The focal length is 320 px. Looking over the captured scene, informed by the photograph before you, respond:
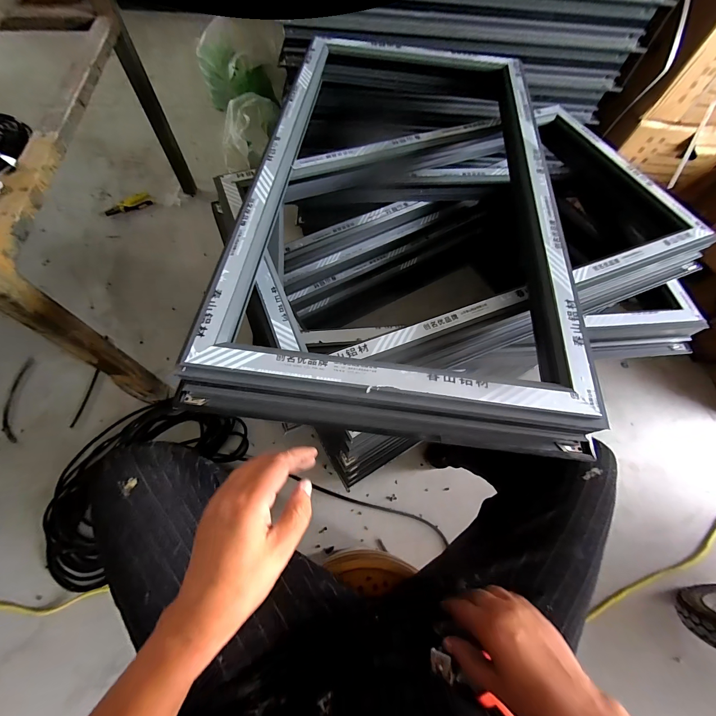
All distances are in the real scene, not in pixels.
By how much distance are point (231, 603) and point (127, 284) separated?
1309mm

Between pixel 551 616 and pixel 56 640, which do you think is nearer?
pixel 551 616

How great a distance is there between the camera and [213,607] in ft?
0.690

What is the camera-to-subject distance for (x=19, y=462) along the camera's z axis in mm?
866

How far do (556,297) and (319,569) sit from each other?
19.33 inches

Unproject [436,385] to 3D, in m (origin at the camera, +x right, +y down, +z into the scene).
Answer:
(0.090, 0.032, 0.362)

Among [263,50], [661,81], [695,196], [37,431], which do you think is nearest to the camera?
[661,81]

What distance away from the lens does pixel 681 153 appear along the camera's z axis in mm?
924

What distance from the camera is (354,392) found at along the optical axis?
0.365 metres

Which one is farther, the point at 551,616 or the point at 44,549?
the point at 44,549

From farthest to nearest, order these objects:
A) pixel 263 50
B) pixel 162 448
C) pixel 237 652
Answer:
pixel 263 50, pixel 162 448, pixel 237 652

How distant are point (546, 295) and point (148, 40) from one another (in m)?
2.481

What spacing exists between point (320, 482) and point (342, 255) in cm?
62.7

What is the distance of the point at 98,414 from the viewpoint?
3.075 ft

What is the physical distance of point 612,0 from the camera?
2.395 feet

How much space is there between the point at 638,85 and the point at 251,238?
1.104 m

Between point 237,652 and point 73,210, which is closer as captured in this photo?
point 237,652

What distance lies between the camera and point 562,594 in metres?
0.381

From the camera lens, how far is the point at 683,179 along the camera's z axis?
1.049 m

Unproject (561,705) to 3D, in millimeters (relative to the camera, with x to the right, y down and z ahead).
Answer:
(168, 288, 263)

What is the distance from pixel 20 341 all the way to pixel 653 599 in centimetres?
194.2

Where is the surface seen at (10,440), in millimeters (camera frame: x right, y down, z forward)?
(-990, 234, 903)

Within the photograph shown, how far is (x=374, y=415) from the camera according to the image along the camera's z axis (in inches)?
15.86
